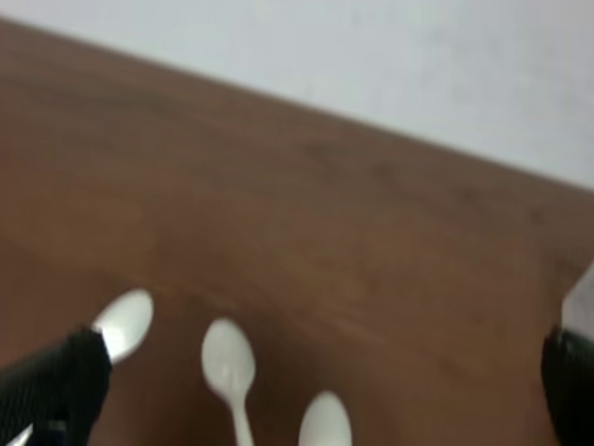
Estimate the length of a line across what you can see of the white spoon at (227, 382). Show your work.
True span ≈ 3.1 cm
Endpoints: (207, 382), (252, 382)
Span in pixels = 252 - 207 = 45 px
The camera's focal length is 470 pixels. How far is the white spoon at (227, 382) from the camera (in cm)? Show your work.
Distance = focal length * true span / span in pixels = 470 * 3.1 / 45 = 32.4 cm
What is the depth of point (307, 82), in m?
0.623
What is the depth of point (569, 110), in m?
0.585
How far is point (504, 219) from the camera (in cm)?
55.9
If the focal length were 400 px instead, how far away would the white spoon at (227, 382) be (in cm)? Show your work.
Distance = focal length * true span / span in pixels = 400 * 3.1 / 45 = 27.6 cm
